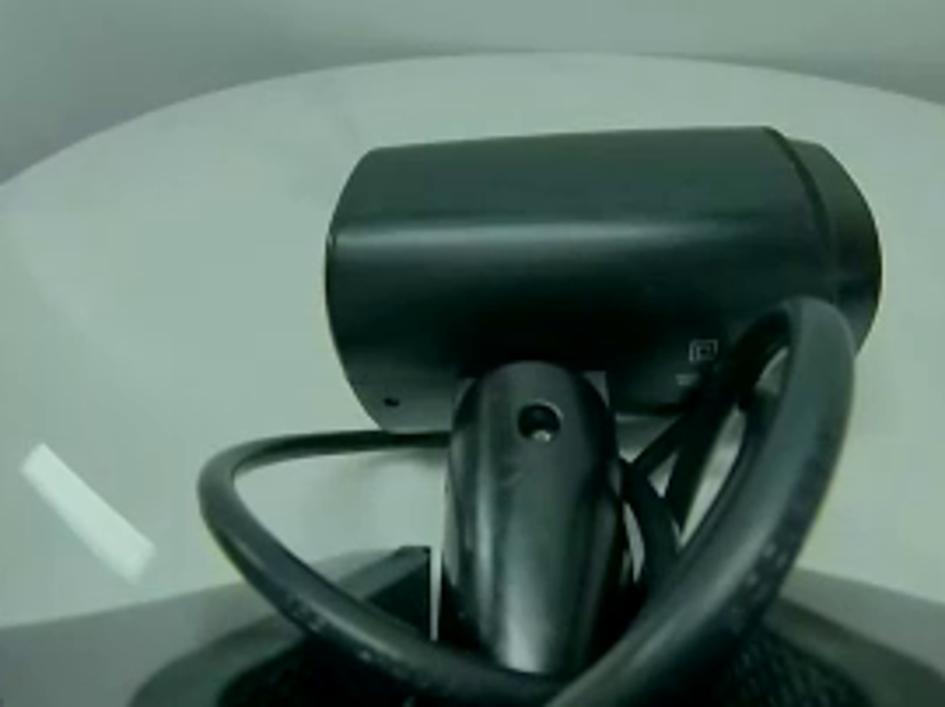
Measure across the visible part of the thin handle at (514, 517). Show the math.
Actual span ≈ 3.3 cm
Edge pixels: (447, 514), (622, 523)
Apparent span = √((622 − 447)² + (523 − 514)²) = 175 px
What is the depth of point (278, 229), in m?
0.293
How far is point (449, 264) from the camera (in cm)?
10.8
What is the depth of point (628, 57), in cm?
39.9
